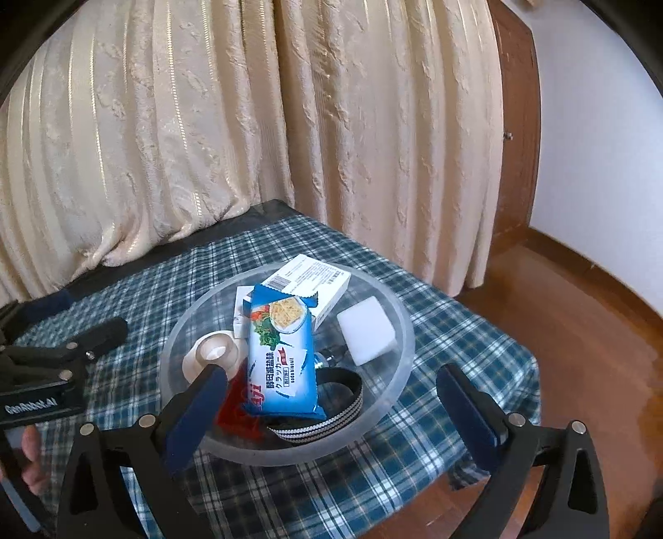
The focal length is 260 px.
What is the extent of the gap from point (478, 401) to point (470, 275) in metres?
1.427

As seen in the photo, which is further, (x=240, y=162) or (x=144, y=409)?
(x=240, y=162)

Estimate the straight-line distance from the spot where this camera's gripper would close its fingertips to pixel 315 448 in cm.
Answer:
5.4

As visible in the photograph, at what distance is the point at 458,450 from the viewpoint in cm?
14.1

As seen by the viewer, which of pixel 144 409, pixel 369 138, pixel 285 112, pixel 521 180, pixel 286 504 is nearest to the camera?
pixel 286 504

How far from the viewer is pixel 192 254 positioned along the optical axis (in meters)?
0.440

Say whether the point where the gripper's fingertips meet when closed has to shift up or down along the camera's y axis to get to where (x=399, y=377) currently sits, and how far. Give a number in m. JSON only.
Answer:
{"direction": "down", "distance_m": 0.023}

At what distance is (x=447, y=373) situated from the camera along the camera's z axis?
0.094 meters

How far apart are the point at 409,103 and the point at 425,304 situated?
0.778 meters

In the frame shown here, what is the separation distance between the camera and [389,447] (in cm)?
15.1

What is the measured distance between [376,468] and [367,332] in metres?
0.110

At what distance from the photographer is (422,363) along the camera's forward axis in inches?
8.11

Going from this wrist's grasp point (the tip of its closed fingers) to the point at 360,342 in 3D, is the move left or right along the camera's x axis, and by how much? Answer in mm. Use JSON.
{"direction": "right", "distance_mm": 21}

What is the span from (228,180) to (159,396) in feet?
1.745

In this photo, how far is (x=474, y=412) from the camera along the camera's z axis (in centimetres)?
7.0

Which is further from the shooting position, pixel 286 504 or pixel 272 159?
pixel 272 159

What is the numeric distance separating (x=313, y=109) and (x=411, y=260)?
0.764 metres

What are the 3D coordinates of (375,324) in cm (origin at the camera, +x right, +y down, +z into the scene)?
(3.5, 2.7, 21.2)

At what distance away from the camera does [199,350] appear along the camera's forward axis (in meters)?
0.211

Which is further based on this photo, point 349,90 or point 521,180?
point 521,180

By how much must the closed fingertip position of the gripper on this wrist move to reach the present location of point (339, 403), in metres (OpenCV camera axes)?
(0.004, 0.051, 0.059)

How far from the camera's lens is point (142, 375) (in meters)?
0.214

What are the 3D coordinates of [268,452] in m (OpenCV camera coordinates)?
(-0.038, 0.094, 0.125)

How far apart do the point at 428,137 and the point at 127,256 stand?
100.3cm

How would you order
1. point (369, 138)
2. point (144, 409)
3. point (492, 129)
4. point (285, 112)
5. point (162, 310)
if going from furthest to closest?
1. point (492, 129)
2. point (369, 138)
3. point (285, 112)
4. point (162, 310)
5. point (144, 409)

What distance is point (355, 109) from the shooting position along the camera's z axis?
1.954 ft

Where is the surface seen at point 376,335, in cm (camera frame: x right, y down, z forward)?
(3.6, 3.5, 20.5)
